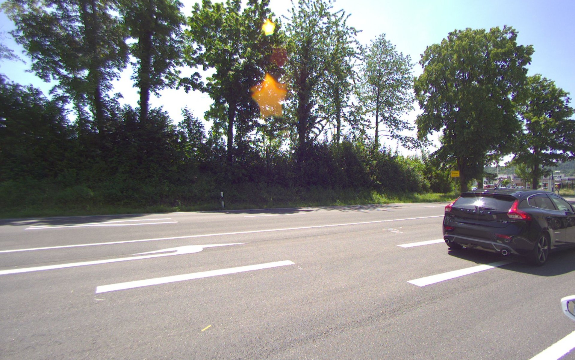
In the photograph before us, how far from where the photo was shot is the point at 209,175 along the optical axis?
2017 cm

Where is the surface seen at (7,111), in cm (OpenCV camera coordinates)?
(-1442, -347, 1505)

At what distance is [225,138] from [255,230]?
1520cm

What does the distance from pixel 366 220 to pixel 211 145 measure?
569 inches

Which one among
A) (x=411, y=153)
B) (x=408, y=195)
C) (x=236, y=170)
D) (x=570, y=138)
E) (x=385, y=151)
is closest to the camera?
(x=236, y=170)

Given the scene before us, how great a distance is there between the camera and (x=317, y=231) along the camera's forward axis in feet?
27.7

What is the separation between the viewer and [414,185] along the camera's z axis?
32289mm

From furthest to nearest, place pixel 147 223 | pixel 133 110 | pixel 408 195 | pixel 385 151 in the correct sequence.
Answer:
pixel 385 151 → pixel 408 195 → pixel 133 110 → pixel 147 223

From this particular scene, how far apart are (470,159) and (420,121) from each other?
668 cm

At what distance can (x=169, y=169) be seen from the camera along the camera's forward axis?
18287mm

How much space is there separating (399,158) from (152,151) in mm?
25291

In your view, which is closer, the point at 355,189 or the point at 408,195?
the point at 355,189

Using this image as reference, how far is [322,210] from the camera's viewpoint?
13.9m

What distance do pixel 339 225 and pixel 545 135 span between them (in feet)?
183

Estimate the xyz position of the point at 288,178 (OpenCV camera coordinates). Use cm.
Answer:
(-7, -23, 2303)

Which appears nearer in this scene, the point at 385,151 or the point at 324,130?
the point at 324,130

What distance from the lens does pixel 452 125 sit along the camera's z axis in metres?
35.0

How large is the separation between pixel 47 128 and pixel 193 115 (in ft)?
26.9

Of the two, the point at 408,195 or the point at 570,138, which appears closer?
the point at 408,195

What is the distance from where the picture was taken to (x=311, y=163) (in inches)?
958

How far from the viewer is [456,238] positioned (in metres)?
5.37

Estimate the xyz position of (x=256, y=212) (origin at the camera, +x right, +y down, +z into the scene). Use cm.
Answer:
(-143, 129, 1284)

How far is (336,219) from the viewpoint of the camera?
10861mm
